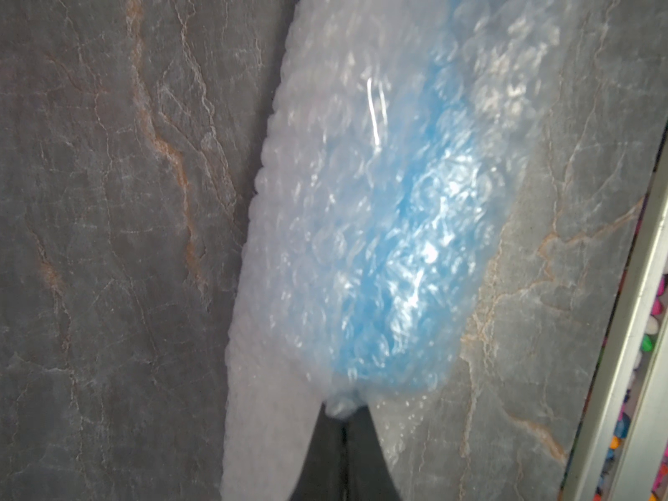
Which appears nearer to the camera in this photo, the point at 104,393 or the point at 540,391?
the point at 540,391

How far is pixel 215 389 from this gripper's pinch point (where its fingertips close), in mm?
123

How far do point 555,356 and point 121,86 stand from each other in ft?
0.961

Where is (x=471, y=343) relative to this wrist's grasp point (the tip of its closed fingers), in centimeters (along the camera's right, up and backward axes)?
(7.9, -0.1, -6.8)

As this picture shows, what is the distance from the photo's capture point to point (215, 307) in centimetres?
17.7

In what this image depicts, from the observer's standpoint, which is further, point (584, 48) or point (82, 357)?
point (82, 357)

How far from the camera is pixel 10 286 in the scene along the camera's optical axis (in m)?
0.191

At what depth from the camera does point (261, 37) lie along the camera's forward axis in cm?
15.5

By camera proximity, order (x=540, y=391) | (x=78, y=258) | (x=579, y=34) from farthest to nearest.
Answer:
(x=78, y=258)
(x=540, y=391)
(x=579, y=34)

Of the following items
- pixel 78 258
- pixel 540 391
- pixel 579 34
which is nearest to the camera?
pixel 579 34

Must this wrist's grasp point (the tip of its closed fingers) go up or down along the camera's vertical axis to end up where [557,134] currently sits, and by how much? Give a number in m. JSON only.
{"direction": "up", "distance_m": 0.107}

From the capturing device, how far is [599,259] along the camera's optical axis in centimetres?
15.1

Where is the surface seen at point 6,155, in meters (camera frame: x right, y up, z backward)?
(-0.207, 0.056, -0.180)

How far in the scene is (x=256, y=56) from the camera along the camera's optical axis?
6.17 inches

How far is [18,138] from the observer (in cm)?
17.8

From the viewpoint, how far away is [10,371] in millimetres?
199

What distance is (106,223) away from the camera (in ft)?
0.585

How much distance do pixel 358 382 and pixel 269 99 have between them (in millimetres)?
145

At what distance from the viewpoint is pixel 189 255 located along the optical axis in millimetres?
175

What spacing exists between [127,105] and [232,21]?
7.8 cm

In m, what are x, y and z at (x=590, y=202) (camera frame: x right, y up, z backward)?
(0.137, 0.024, -0.148)

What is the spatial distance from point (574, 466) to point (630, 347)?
0.075m

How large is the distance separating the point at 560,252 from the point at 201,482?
0.861 feet

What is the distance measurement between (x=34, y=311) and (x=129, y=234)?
8.8cm

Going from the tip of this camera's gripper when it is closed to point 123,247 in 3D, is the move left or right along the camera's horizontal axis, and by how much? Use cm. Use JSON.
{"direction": "left", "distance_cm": 13.4}

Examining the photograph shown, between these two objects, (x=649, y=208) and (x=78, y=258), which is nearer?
(x=649, y=208)

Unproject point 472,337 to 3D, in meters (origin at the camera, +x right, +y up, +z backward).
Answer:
(0.081, -0.047, -0.163)
